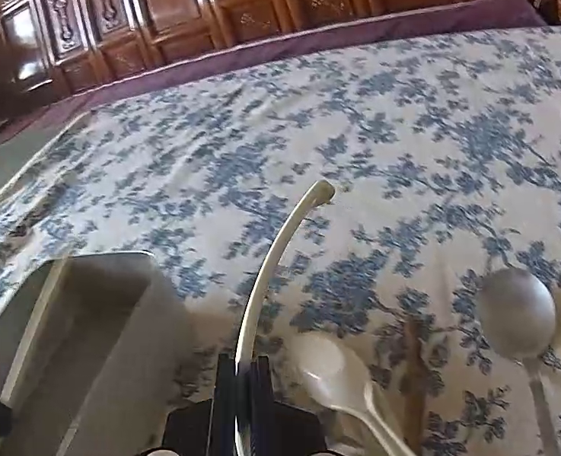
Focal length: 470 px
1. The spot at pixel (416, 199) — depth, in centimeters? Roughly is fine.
32 centimeters
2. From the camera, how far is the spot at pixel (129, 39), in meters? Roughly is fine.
1.42 meters
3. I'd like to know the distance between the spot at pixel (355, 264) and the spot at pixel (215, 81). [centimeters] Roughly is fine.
48 centimeters
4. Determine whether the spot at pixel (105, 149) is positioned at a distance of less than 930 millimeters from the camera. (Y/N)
Y
